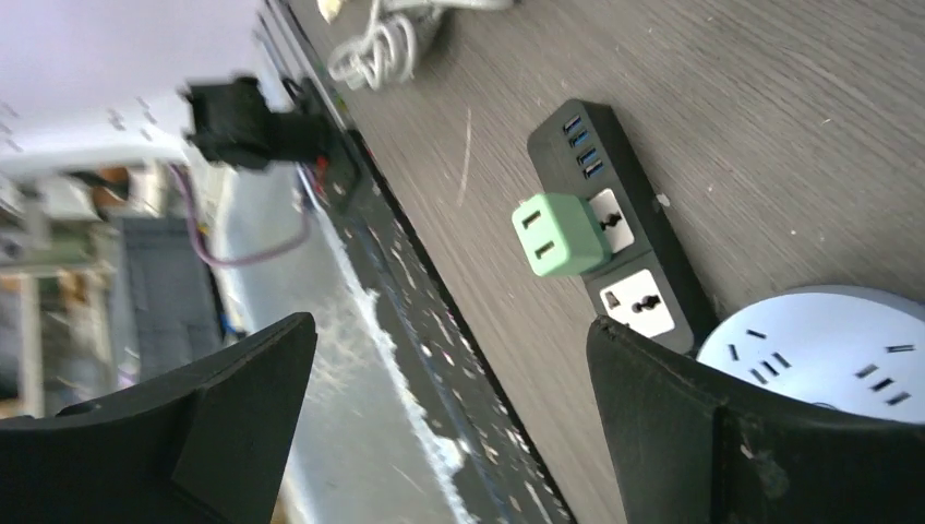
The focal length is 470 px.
Question: Pick right or left: which way should the black power strip move to be centred horizontally in this photo?
(1) right (2) left
Answer: 2

Question: Quick one: is the gripper right or left of the green USB charger in the frame?
(1) left (2) right
Answer: 1

